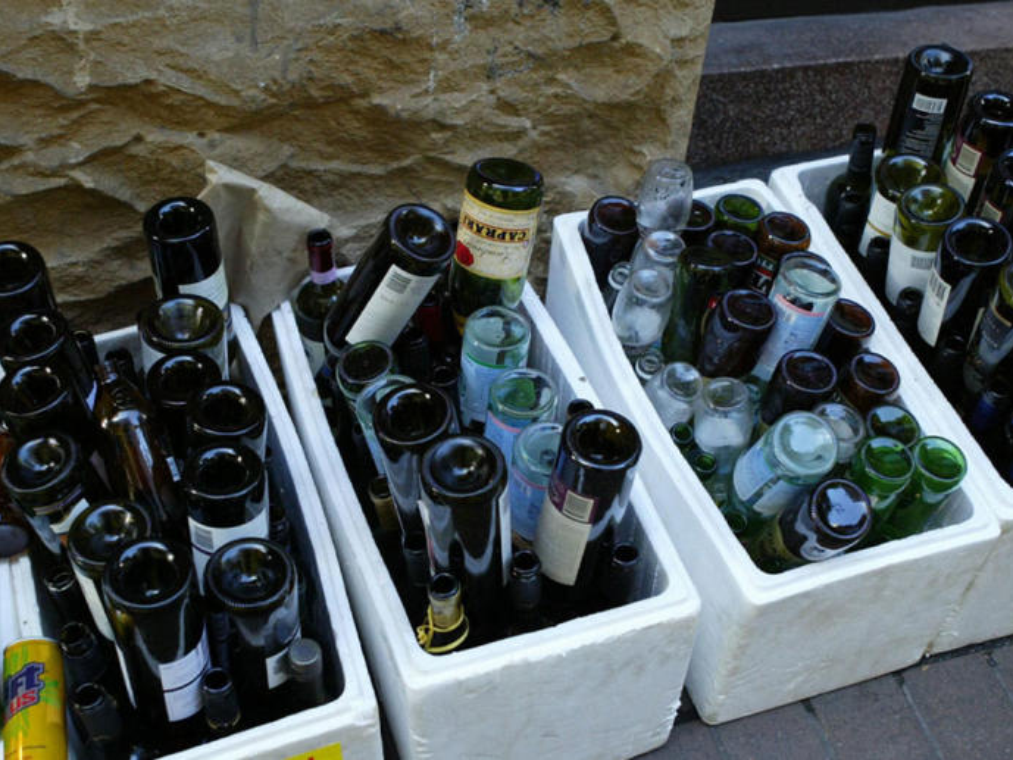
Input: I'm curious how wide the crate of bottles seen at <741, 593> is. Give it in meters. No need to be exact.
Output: 0.3 m, roughly.
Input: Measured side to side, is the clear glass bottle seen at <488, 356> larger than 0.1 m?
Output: nope
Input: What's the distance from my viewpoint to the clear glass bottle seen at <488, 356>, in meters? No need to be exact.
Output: I'd estimate 1.4 m.
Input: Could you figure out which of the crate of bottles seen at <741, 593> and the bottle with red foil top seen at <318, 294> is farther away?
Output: The bottle with red foil top is deeper.
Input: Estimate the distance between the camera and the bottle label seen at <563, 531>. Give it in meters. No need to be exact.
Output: Depth: 1.3 m.
